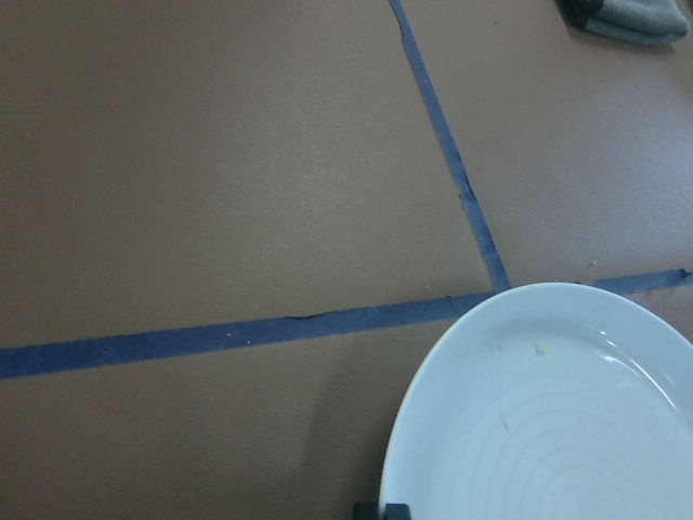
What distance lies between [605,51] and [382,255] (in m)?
0.259

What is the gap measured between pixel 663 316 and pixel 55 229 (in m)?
0.279

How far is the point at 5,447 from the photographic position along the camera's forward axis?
0.470 ft

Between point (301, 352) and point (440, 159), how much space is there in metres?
0.125

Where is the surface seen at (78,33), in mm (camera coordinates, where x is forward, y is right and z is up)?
(213, -114, 98)

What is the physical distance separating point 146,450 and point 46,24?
179mm

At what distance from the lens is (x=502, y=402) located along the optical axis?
194 mm

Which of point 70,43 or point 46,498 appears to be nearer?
point 46,498

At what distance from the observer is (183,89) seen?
21.9 centimetres

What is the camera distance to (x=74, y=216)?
7.05 inches

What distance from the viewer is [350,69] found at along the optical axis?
10.17 inches

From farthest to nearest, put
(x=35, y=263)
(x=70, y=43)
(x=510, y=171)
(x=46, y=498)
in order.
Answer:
1. (x=510, y=171)
2. (x=70, y=43)
3. (x=35, y=263)
4. (x=46, y=498)

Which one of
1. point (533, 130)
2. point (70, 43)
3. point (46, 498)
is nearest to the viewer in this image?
point (46, 498)

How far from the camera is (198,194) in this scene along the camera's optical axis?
19.9cm

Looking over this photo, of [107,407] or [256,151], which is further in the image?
[256,151]

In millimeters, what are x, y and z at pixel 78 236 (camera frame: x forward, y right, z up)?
(176, -94, 9)

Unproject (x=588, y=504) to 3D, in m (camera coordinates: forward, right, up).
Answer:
(0.194, 0.093, -0.093)

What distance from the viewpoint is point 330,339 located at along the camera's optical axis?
0.628 ft

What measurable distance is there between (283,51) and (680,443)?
25.7 cm

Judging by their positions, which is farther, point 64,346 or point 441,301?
point 441,301

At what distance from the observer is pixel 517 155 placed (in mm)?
273

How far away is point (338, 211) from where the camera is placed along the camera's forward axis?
0.218 m

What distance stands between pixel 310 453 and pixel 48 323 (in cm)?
9.5
